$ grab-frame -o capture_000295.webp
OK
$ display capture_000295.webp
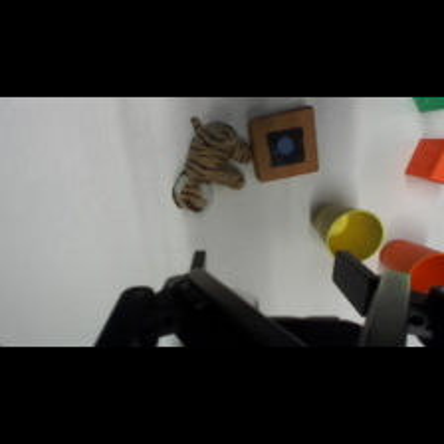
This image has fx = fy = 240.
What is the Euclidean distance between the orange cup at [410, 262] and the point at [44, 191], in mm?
587 mm.

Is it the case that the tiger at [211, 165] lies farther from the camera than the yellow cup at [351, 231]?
No.

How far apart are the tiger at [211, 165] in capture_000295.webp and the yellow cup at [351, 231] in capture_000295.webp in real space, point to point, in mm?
252 mm.

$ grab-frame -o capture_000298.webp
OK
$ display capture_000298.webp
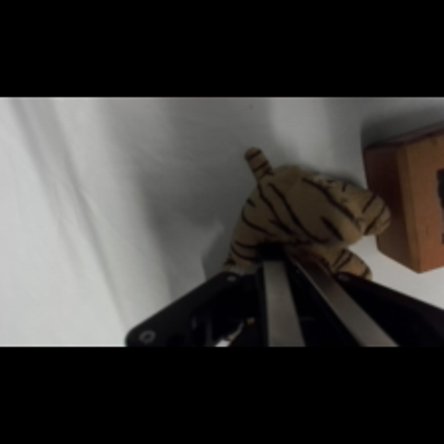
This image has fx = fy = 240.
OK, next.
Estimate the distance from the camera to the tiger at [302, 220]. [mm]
143 mm.

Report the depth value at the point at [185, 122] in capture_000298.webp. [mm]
169 mm.

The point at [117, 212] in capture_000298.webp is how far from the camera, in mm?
181 mm.

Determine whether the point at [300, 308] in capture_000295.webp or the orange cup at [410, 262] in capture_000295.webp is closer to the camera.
The orange cup at [410, 262] in capture_000295.webp.

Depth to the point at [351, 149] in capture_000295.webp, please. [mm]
377 mm.

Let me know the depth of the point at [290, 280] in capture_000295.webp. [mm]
441 mm.

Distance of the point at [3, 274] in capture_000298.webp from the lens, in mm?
188 mm.

